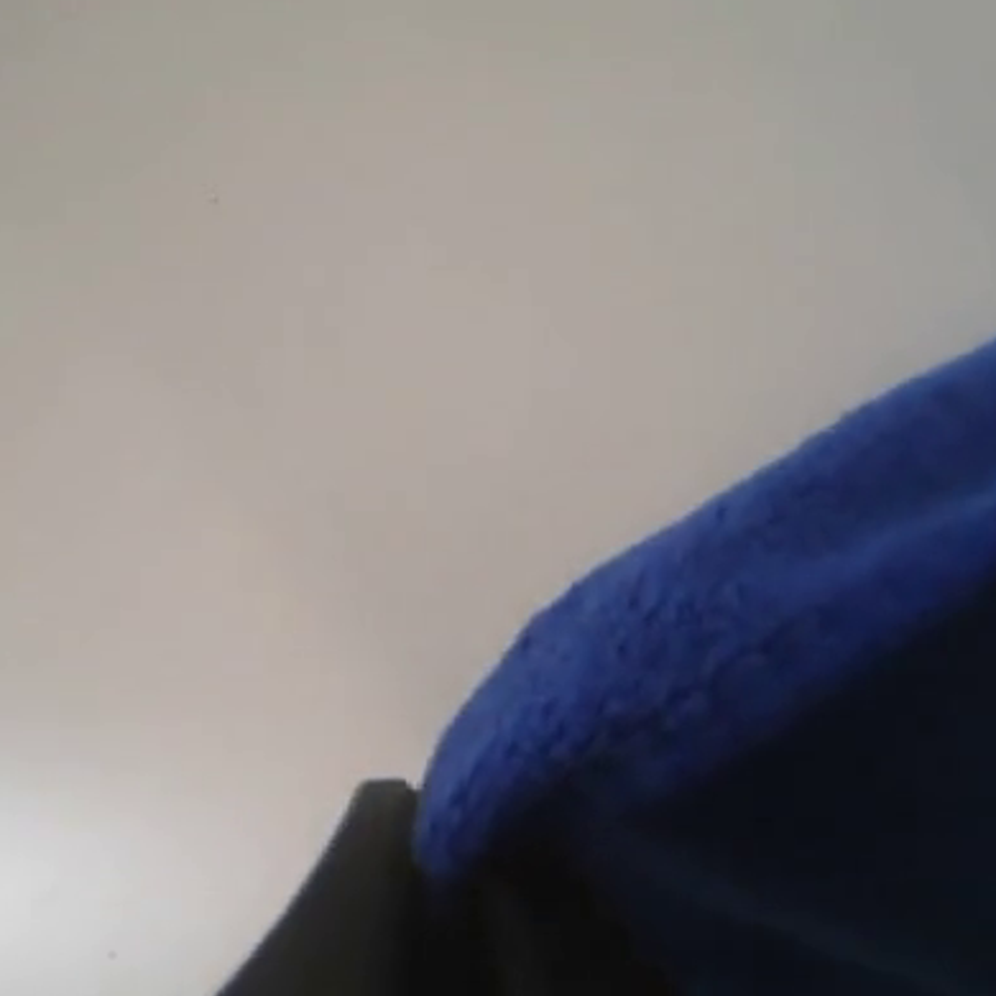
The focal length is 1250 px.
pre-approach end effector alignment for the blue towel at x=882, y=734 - 0.05 m right, 0.00 m up
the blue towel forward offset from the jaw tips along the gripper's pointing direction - 0.02 m
